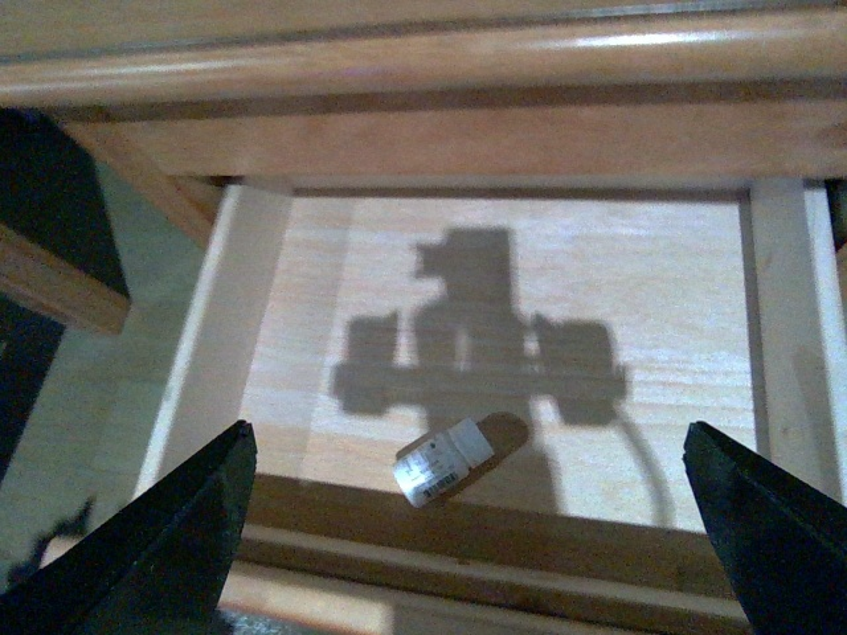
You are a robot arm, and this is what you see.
How far ahead along the tool axis is the medicine bottle located at (445,461) from the TCP?
=> about 14.5 cm
